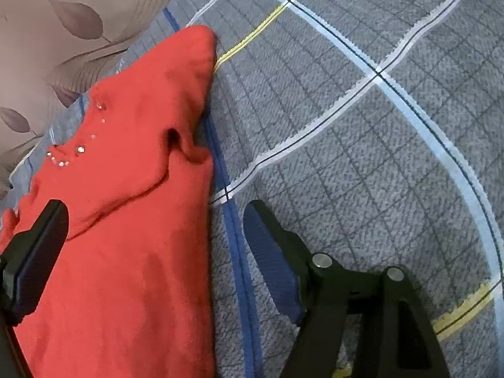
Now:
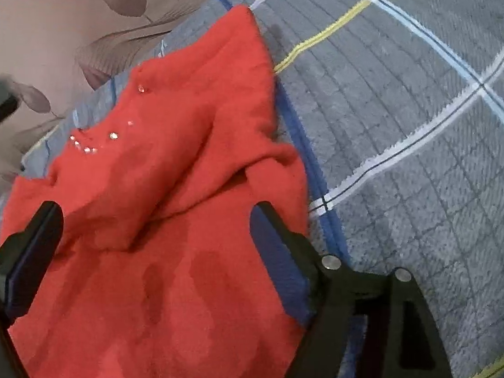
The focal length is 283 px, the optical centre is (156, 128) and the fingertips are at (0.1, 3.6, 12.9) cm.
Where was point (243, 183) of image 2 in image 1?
[166, 183]
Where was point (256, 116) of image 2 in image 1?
[183, 123]
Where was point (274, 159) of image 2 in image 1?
[189, 160]
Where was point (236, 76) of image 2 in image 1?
[175, 87]
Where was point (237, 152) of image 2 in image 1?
[165, 156]
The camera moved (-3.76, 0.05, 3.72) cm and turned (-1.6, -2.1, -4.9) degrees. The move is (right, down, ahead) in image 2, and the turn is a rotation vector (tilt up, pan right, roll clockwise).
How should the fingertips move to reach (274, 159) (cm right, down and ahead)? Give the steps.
Same point in image 1: (189, 160)
Lens distortion: too large to triangulate
Estimated depth ≈ 13.3 cm
Right of the camera ≈ 6.0 cm
Down from the camera ≈ 1.5 cm
Offset = (right, down, depth) - fingertips = (6.0, 1.5, 13.3) - (0.1, 3.6, 12.9) = (5.9, -2.1, 0.4) cm
Between the fingers? no
